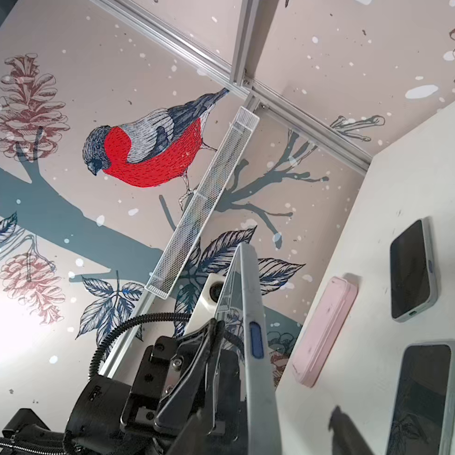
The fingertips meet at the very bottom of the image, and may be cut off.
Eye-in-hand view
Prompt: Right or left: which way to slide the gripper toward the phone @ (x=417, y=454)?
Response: Right

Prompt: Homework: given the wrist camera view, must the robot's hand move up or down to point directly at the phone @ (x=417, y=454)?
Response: Down

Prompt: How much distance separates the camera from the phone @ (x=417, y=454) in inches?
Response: 12.3 inches

